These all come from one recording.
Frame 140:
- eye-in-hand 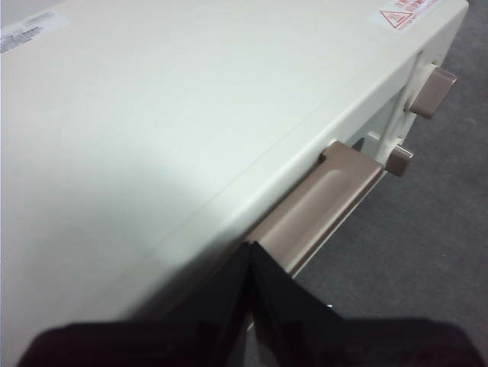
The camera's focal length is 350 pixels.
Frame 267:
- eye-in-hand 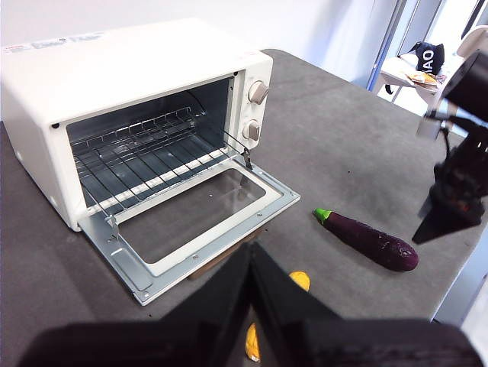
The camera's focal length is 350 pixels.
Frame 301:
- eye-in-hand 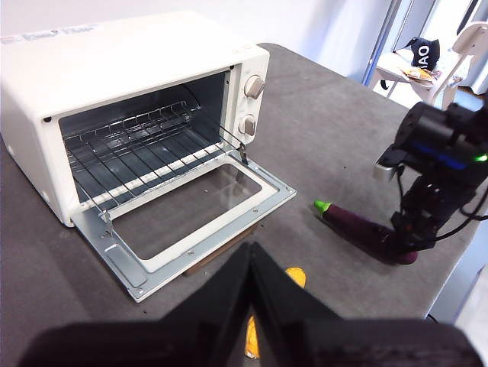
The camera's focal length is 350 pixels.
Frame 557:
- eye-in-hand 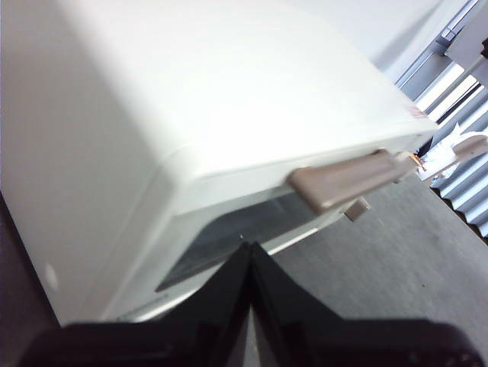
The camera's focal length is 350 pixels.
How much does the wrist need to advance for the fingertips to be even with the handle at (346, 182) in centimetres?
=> 9.6
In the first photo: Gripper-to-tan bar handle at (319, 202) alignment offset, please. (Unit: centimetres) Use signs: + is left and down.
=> (-3.0, -1.0)
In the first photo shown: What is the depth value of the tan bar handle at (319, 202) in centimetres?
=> 15.2
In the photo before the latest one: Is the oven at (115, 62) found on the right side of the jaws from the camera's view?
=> no
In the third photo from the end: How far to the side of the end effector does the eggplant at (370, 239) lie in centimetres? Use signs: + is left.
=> -18.3
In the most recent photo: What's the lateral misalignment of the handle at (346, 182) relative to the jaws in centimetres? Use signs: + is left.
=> -5.9
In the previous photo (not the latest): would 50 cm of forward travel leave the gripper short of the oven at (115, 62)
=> no
